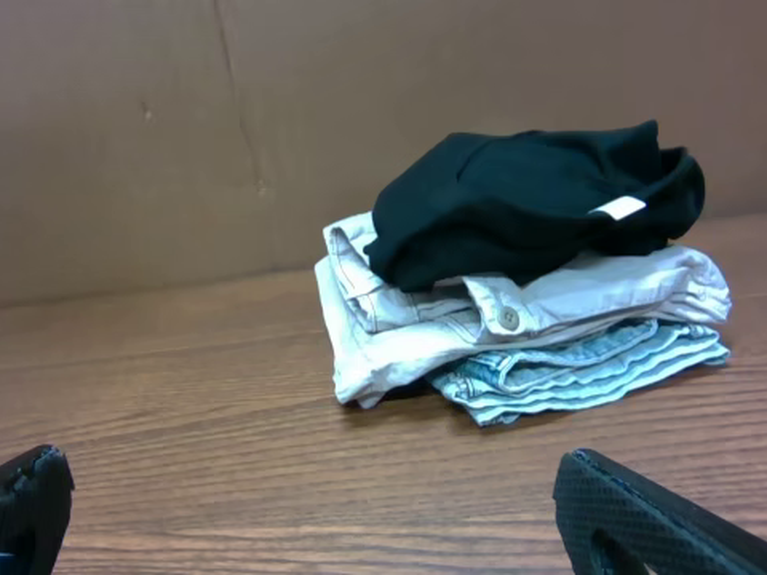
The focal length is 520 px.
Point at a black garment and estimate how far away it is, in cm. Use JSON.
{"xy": [481, 213], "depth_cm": 33.0}
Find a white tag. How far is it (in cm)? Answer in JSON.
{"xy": [623, 206], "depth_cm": 32.4}
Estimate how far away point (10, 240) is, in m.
0.659
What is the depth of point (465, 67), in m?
0.522
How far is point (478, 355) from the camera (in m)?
0.349
